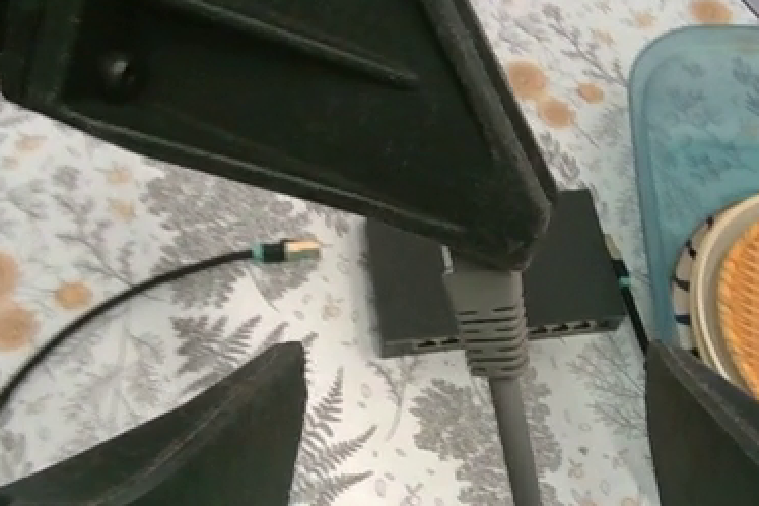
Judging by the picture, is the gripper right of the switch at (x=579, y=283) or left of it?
left

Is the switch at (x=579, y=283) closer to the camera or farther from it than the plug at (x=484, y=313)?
farther

